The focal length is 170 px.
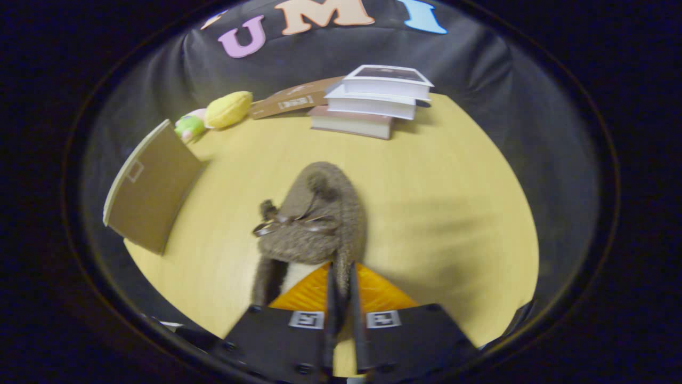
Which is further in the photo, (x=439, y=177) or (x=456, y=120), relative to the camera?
(x=456, y=120)

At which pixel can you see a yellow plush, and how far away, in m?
(227, 109), 0.370 m

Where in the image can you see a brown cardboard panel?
(146, 189)

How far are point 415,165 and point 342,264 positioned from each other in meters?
0.21

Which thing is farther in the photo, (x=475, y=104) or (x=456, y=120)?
(x=475, y=104)

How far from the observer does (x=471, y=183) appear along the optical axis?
9.23 inches

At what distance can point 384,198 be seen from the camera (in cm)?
23.7

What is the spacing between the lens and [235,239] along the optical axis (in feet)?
0.73

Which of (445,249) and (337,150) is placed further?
(337,150)

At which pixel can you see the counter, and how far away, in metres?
[437, 213], 0.214 metres

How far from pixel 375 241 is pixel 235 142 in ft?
1.43

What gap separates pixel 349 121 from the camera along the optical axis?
296 millimetres

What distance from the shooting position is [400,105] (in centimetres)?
25.4

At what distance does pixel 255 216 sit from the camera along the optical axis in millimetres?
243

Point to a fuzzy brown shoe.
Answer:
(319, 213)

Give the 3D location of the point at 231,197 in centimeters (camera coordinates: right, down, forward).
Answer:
(-20.8, -0.4, 27.4)

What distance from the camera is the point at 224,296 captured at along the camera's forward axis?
16.9cm

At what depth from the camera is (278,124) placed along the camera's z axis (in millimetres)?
373

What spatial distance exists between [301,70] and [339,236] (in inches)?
30.91

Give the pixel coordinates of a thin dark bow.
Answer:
(290, 221)

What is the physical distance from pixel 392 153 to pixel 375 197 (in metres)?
0.10

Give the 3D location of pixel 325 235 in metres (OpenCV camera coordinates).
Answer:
(-0.017, 0.037, 0.150)
